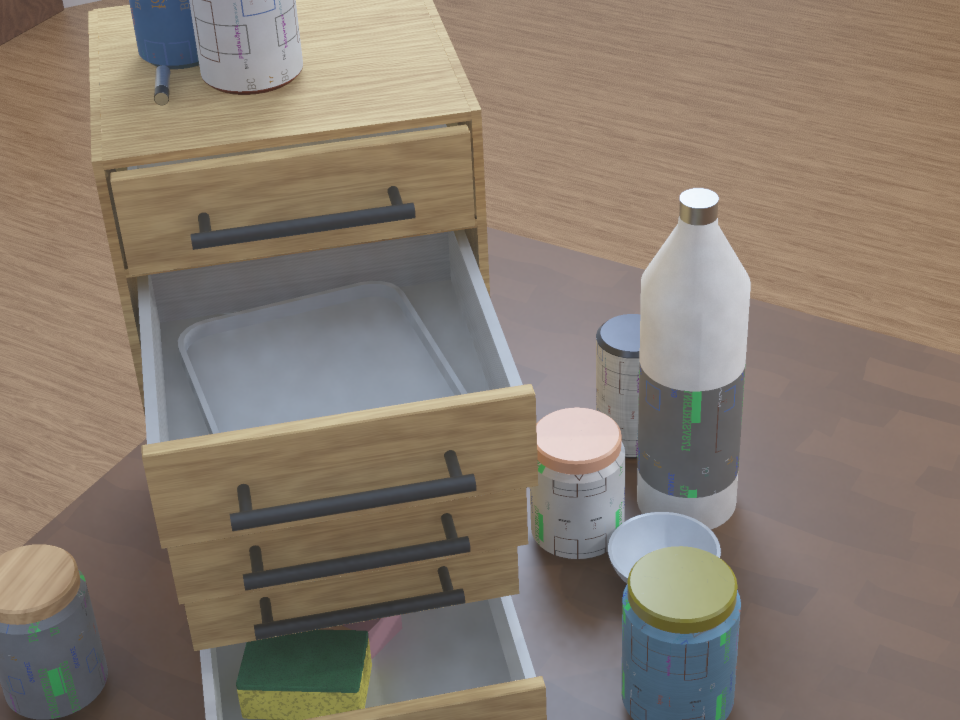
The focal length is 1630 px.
Q1. Give an estimate of the distance between pixel 280,269 and the tray at 313,358.
A1. 3.4 in

Q2. At what distance from the camera does the jar at 680,636 appear?
A2. 46.0 in

Q3. Depth reading at the tray at 313,358?
A3. 46.6 in

Q4. Tell me the distance between the camera and pixel 633,342.
A4. 56.7 in

Q5. So how far away from us is the battery at 162,85 in this picture?
A5. 45.4 in

Q6. Distance from the battery at 162,85 to pixel 681,603?
A6. 20.6 in

